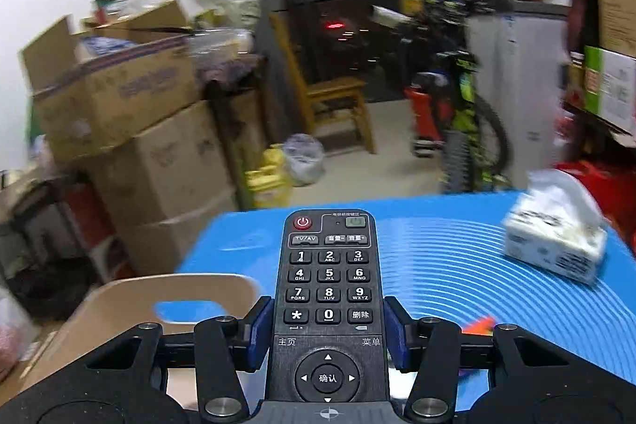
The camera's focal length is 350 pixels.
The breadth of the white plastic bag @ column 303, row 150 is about 0.214 metres.
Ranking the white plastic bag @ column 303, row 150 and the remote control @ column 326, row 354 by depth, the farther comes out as the white plastic bag.
